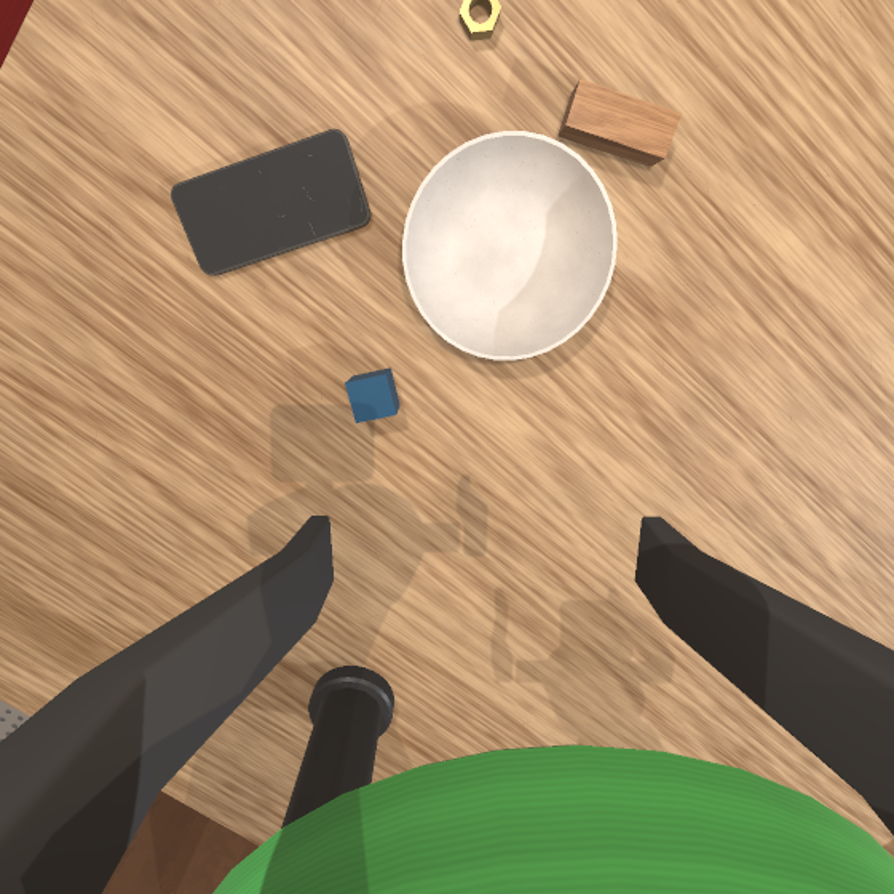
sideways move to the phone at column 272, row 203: left: 0.151 meters
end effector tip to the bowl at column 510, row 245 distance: 0.332 meters
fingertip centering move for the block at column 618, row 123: right: 0.110 meters / up: 0.191 meters
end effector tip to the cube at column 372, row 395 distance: 0.292 meters
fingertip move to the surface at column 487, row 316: right: 0.021 meters / up: 0.056 meters / forward: 0.308 meters
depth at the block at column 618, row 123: 0.367 meters
